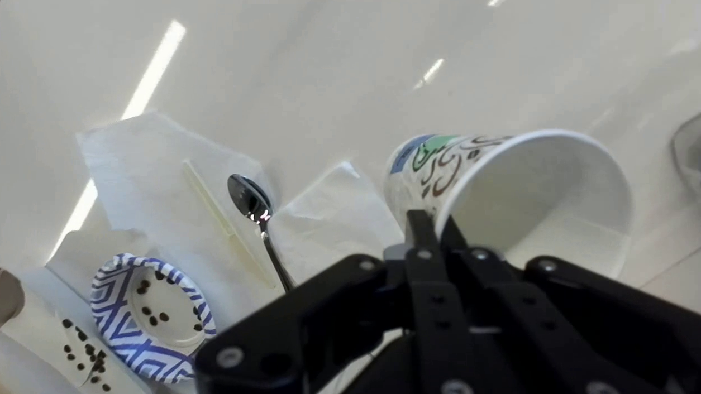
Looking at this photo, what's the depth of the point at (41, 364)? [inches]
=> ~20.6 in
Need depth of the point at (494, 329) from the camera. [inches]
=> ~3.9 in
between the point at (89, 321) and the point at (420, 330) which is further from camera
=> The point at (89, 321)
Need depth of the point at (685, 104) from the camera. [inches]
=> ~10.8 in
